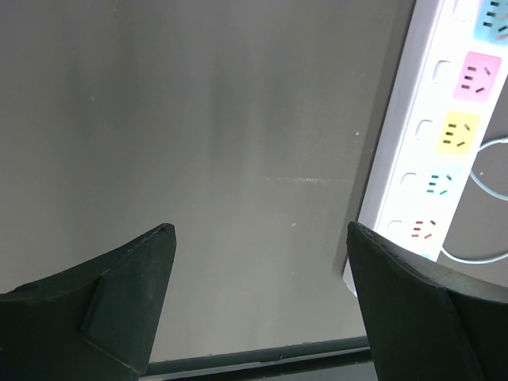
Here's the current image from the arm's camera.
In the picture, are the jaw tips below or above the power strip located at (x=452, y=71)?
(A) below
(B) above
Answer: A
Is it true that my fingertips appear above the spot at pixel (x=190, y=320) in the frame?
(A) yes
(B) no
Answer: A
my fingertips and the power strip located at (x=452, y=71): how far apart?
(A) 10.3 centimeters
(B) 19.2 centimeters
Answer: B
